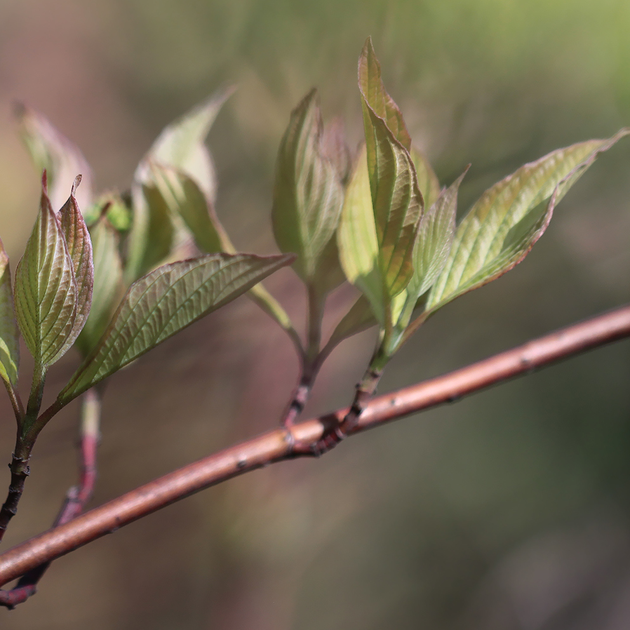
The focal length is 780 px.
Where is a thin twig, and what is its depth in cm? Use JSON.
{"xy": [68, 500], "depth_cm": 12.3}
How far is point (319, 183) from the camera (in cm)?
12.3
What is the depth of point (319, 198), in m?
0.125
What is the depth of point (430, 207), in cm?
10.8
